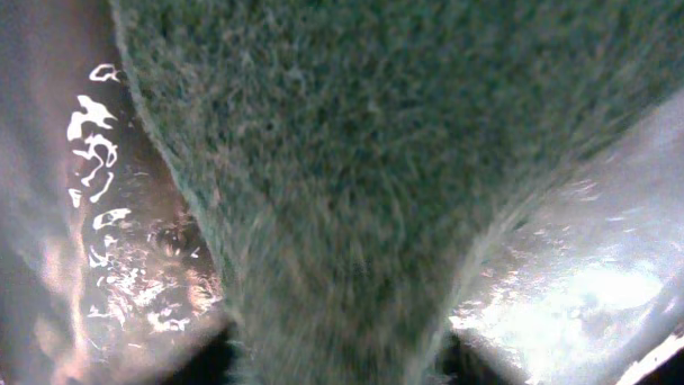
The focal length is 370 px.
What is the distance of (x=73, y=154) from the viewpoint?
2.61 inches

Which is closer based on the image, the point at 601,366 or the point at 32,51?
the point at 32,51

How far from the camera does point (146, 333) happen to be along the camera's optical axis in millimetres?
93

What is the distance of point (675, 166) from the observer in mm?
75

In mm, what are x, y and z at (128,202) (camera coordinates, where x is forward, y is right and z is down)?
(72, -43, 2)

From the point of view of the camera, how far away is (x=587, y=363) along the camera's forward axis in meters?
0.113

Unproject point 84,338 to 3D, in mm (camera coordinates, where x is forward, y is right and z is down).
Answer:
(94, -67, 38)

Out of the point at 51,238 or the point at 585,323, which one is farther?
the point at 585,323

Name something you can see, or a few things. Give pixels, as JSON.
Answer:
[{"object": "sponge", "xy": [347, 158]}]

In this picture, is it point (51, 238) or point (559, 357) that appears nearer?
point (51, 238)

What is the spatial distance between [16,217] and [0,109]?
24 millimetres

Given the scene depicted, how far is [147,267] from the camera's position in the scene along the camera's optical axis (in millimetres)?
81

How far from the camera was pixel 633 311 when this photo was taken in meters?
0.100

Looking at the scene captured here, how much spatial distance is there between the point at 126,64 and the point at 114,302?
0.189 feet

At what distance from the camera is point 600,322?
10.2 cm

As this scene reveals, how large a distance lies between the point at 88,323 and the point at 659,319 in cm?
15.4

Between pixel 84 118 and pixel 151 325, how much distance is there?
5.5cm

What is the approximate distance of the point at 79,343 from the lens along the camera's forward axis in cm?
9.5
